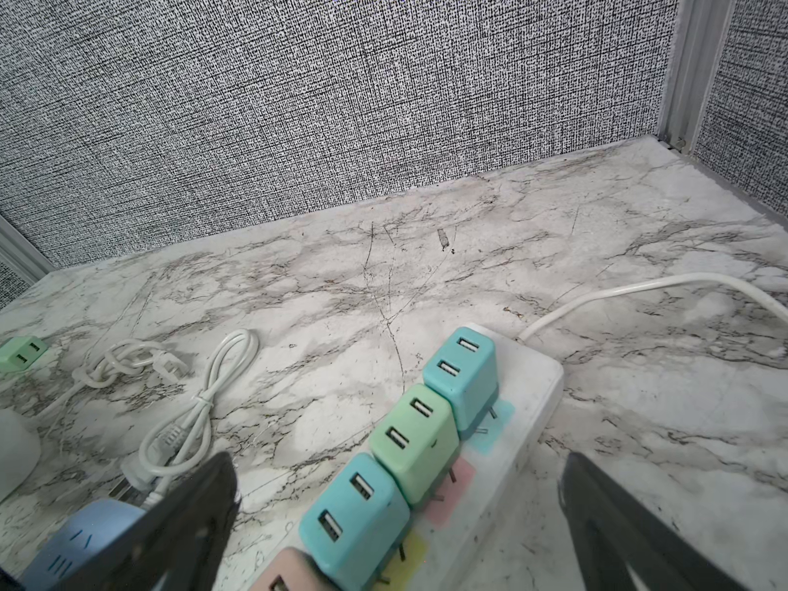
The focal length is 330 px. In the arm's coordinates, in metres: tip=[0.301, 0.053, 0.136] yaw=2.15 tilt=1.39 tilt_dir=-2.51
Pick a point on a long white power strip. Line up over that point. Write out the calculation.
Long white power strip: at (452, 524)
Where the gripper would land: below the picture
Error right in the picture ≈ -0.001 m
Error up in the picture ≈ 0.021 m
Picture right, in the arm's axes = (cos(yaw), sin(yaw)) = (cos(2.15), sin(2.15)) = (-0.547, 0.837)
Picture up, in the arm's axes = (-sin(yaw), cos(yaw)) = (-0.837, -0.547)
Move = error right × picture right + error up × picture up = -0.001 × (-0.547, 0.837) + 0.021 × (-0.837, -0.547) = (-0.017, -0.012) m
Target = tip + move = (0.301, 0.053) + (-0.017, -0.012) = (0.284, 0.041) m
Length of the move = √((-0.017)² + (-0.012)²) = 0.021 m
Lined up already (within 0.02 m)? 0.021 ≥ 0.02, so no
